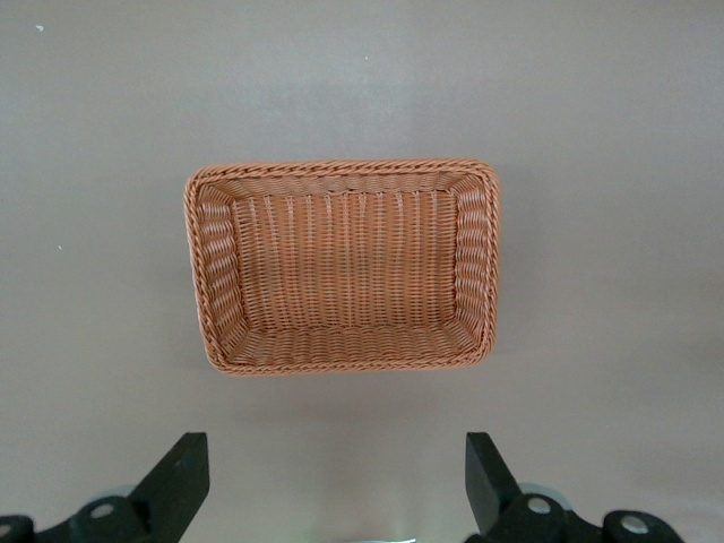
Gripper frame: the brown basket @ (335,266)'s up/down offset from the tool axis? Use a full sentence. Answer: In the gripper's frame, the brown basket sits relative to its pointing line, up or down, at 4.1 cm up.
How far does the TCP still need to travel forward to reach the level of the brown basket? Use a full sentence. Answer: In the pointing direction, the distance still to close between the jaws and the brown basket is 39.0 cm.
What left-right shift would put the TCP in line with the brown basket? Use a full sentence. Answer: The off-center distance of the brown basket from the gripper centerline is 2.8 cm to the left.
